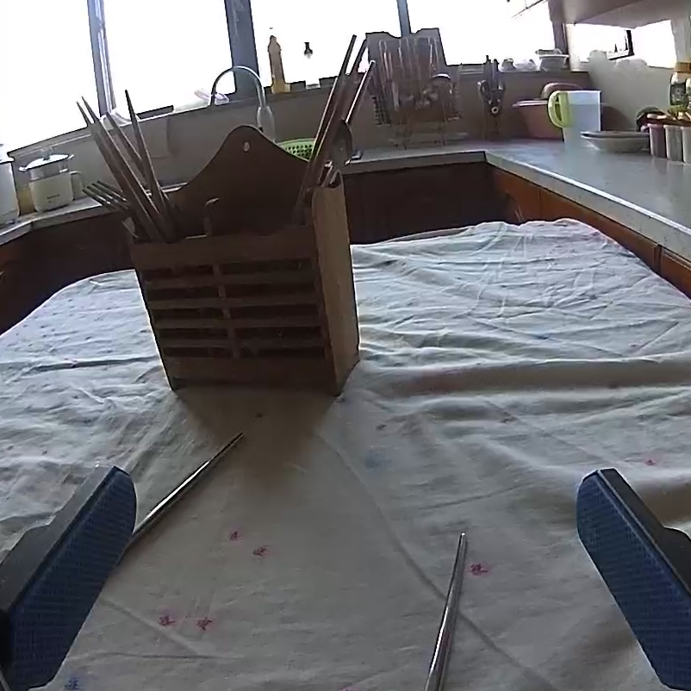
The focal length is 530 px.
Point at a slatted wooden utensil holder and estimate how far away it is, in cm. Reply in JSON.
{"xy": [252, 302], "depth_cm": 33.2}
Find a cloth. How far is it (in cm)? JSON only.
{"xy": [238, 687], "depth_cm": 15.0}
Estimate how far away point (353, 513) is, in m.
0.235
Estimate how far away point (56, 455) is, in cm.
29.8
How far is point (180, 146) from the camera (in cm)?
178.4
